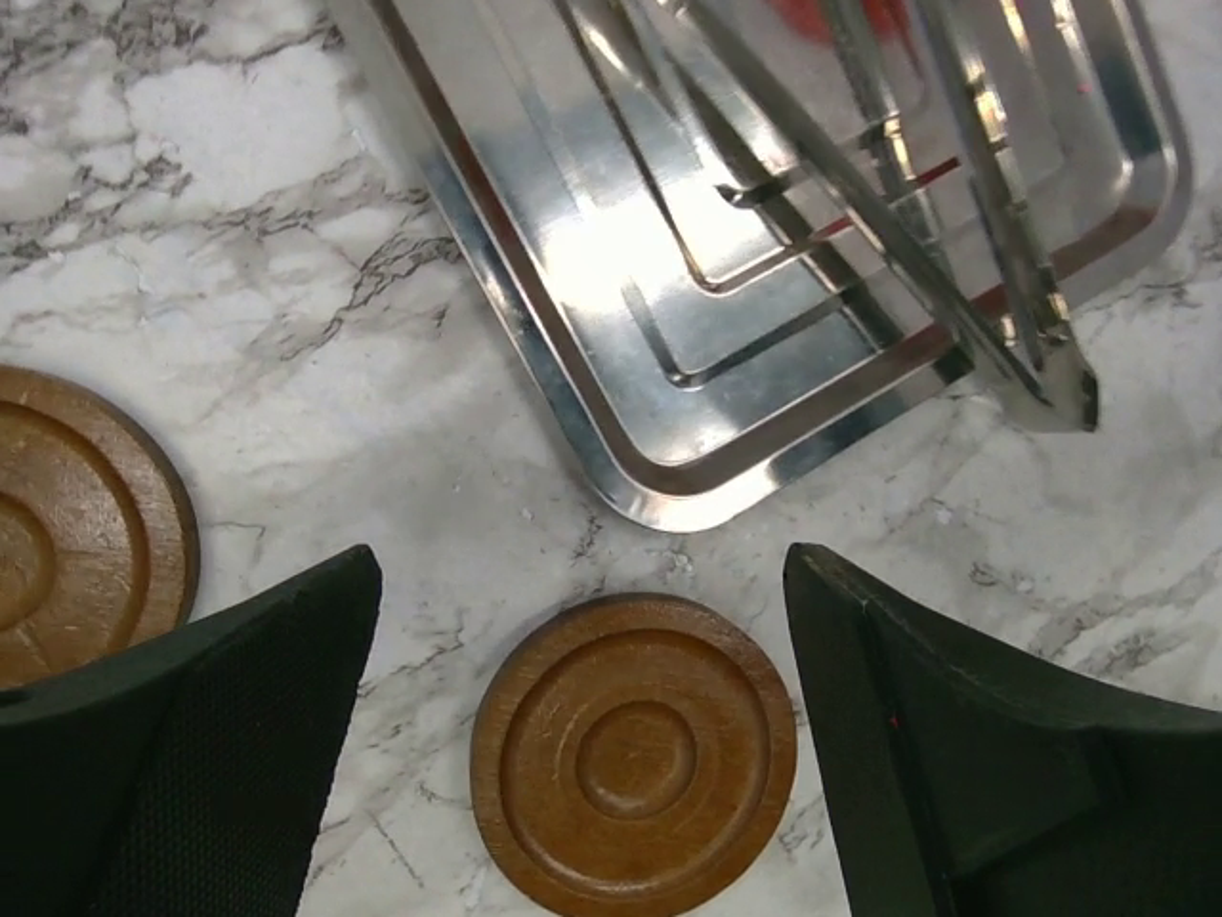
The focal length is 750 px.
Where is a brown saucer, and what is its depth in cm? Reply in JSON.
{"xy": [634, 749], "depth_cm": 24.8}
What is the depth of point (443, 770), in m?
0.240
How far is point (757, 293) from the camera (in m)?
0.252
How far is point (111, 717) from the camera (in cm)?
7.0
